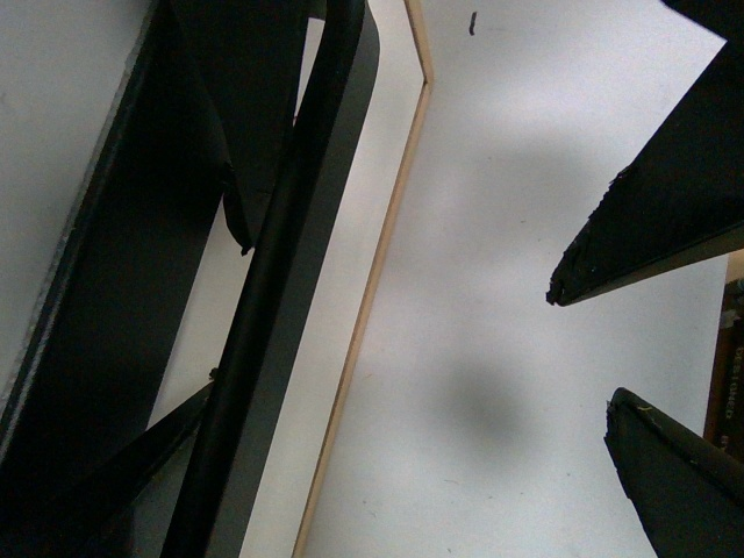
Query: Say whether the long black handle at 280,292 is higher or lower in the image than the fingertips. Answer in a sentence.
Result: In the image, the long black handle at 280,292 appears higher than the fingertips.
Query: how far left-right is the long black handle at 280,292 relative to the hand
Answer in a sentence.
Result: That's 22 mm to the left.
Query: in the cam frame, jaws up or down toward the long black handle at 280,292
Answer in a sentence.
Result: That's a move up.
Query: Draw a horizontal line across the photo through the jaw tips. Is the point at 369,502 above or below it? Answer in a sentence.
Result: In the photo, the point at 369,502 is below the jaw tips.
